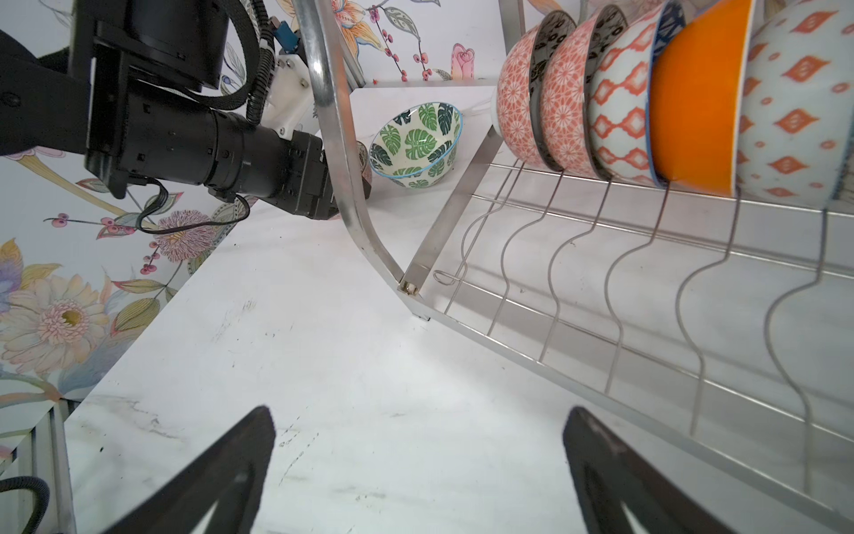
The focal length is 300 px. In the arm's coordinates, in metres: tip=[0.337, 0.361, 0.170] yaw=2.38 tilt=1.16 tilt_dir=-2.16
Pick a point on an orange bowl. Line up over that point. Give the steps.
Orange bowl: pixel (698, 71)
Spot straight below the gripper: (500, 470)
Error right in the image ≈ 0.158 m
Error up in the image ≈ 0.163 m
Image right, in the arm's axes = (cos(yaw), sin(yaw)) = (cos(2.38), sin(2.38)) = (-0.724, 0.690)
Image up, in the arm's axes = (-sin(yaw), cos(yaw)) = (-0.690, -0.724)
Move = error right × image right + error up × image up = 0.158 × (-0.724, 0.690) + 0.163 × (-0.690, -0.724) = (-0.227, -0.009) m
New position = tip + move = (0.337, 0.361) + (-0.227, -0.009) = (0.110, 0.352) m
Length of the move = √((-0.227)² + (-0.009)²) = 0.227 m
Lined up before moving (within 0.02 m)? 0.227 ≥ 0.02, so no
